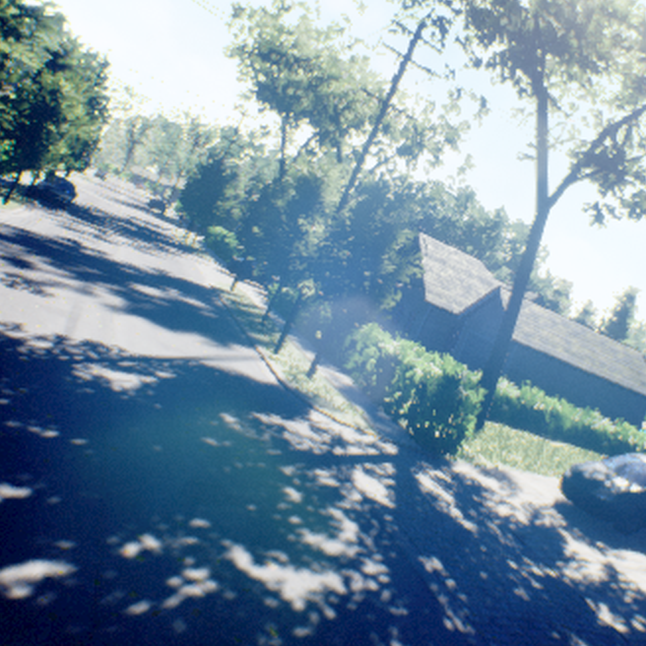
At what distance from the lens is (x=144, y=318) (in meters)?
19.4

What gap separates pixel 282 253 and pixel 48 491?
1781 centimetres

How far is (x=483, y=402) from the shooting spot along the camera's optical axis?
2262 cm

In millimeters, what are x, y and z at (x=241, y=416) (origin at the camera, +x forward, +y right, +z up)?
(13715, -1497, -1805)

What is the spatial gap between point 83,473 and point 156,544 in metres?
1.64

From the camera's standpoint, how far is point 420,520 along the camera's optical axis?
38.0 ft

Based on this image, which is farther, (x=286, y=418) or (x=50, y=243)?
(x=50, y=243)

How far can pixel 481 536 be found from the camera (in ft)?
39.3

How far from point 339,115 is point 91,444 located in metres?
24.9

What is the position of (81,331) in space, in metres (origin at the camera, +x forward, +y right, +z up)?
(15.41, -5.15, -0.06)

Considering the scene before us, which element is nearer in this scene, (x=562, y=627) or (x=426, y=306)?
(x=562, y=627)

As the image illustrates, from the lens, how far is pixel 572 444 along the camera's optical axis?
1121 inches

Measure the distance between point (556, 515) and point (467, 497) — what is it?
2.44m

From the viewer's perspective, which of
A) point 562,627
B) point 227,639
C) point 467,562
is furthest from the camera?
point 467,562

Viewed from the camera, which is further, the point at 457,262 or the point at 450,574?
the point at 457,262

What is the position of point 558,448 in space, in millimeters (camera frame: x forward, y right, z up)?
(24487, 9398, -4907)

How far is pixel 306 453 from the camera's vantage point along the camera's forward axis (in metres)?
12.9

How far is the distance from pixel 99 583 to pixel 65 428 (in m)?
3.67

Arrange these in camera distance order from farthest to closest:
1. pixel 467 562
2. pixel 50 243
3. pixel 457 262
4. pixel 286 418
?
pixel 457 262 → pixel 50 243 → pixel 286 418 → pixel 467 562

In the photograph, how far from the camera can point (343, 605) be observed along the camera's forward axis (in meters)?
8.02

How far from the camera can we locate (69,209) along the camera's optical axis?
42.0m

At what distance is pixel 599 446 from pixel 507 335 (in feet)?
35.4

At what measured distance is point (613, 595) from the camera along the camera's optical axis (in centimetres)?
1143
